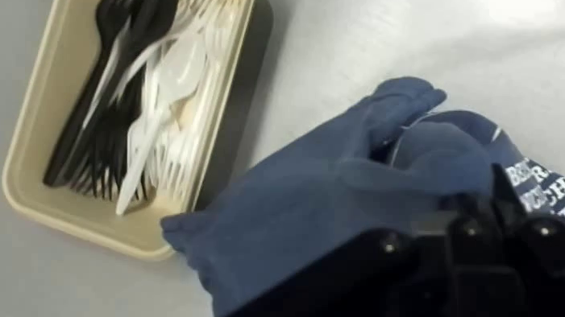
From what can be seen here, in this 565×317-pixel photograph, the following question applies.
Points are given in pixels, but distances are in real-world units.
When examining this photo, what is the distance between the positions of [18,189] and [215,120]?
0.15 meters

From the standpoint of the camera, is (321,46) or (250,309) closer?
(250,309)

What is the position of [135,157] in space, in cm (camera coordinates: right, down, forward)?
(-10.4, -0.1, 44.3)

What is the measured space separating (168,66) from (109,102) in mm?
53

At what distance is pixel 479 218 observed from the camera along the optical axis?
0.423ft

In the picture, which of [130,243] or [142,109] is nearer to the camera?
[130,243]

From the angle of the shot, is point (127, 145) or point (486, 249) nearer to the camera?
point (486, 249)

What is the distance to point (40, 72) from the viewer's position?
1.489ft

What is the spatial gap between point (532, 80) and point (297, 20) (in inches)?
6.88

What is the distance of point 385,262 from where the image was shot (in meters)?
0.11

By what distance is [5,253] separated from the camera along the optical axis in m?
0.52

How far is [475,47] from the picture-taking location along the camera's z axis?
390 millimetres

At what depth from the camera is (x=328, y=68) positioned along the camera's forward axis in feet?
1.40

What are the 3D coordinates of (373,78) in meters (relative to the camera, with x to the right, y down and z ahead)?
(0.065, -0.057, 0.415)

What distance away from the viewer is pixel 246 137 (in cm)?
44.9

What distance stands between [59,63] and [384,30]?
0.792ft

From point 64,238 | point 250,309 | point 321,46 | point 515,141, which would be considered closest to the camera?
point 250,309

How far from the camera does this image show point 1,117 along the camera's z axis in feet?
1.71

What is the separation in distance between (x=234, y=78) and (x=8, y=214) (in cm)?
22.6

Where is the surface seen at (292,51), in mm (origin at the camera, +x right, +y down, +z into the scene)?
(8, -80, 437)

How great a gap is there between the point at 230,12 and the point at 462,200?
333 mm

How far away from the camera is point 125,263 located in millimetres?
480

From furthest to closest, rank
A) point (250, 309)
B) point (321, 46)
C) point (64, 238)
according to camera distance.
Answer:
1. point (64, 238)
2. point (321, 46)
3. point (250, 309)
